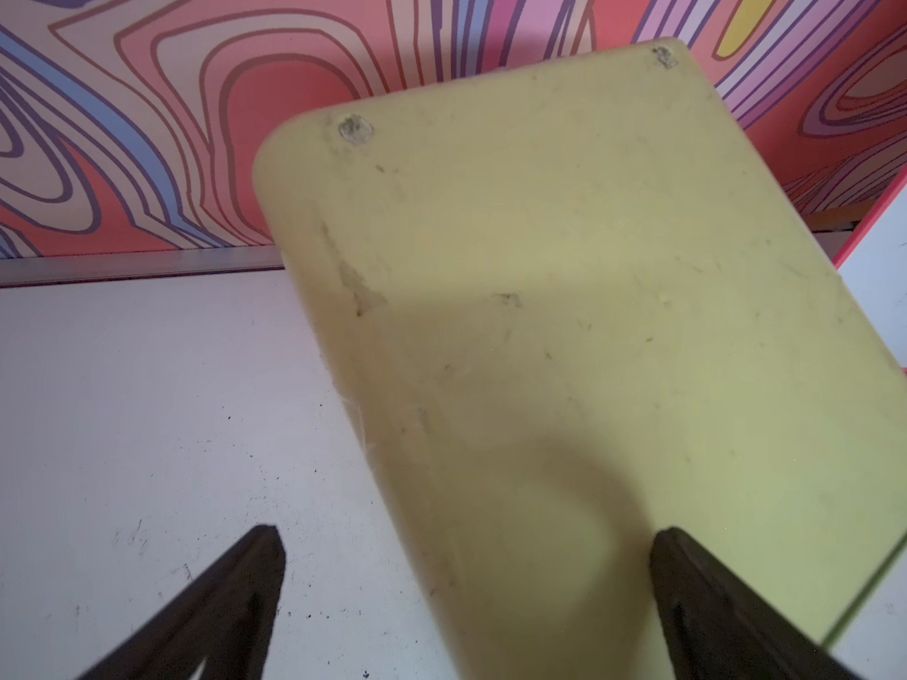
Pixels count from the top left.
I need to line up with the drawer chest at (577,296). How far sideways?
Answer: That's 30mm to the right.
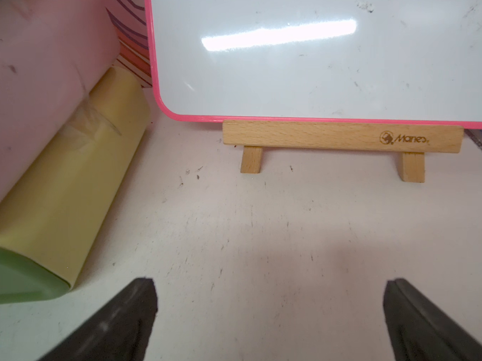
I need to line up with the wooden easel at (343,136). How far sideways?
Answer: That's 57mm to the right.
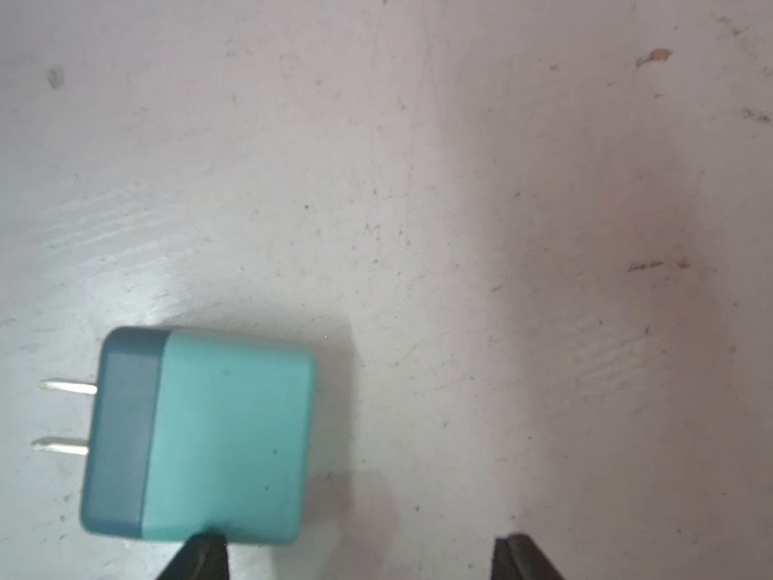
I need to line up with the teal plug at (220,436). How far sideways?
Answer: That's 32mm to the left.
